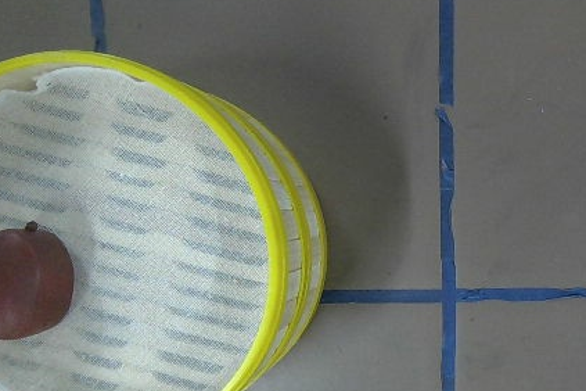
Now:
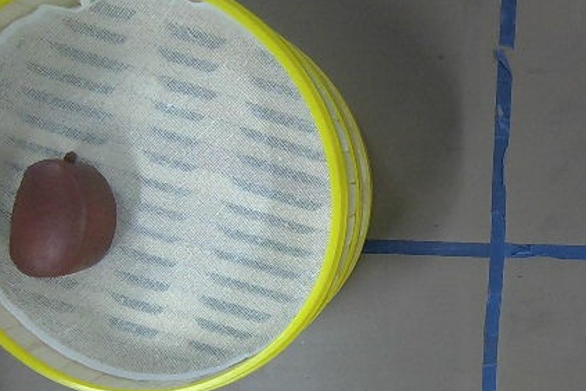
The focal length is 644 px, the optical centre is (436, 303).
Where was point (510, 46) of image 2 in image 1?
[450, 104]
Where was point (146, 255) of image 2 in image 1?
[104, 314]
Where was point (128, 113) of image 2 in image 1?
[84, 183]
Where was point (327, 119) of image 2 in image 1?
[261, 183]
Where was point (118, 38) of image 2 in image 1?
[74, 115]
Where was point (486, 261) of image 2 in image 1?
[439, 306]
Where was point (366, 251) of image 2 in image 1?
[323, 301]
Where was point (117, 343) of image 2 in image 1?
out of view
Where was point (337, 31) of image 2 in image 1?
[287, 97]
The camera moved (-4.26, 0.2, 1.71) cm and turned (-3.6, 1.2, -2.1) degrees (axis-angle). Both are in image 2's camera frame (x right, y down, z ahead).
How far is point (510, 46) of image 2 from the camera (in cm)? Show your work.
In image 1: (450, 104)
Lens distortion: small
With the camera's turn undone = (450, 104) rotated by (3.6, -1.2, 2.1) degrees = (445, 59)
Shift in x = 445 − 510 = -65 px
Pixels from centre = 445 − 436 = 9 px
Depth = (focal length × move right − pixels from centre × move ahead) / shift = (644 × (-4.26) − 9 × 1.71) / (-65) = (-2743.44 − 15.39) / (-65) = -2758.83 / (-65) = 42.4 cm
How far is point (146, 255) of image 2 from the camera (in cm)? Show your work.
In image 1: (104, 314)
Lens distortion: small
With the camera's turn undone = (104, 314) rotated by (3.6, -1.2, 2.1) degrees = (87, 261)
Shift in x = 87 − 146 = -59 px
Pixels from centre = 87 − 436 = -349 px
Depth = (focal length × move right − pixels from centre × move ahead) / shift = (644 × (-4.26) − (-349) × 1.71) / (-59) = (-2743.44 − (-596.79)) / (-59) = -2146.65 / (-59) = 36.4 cm
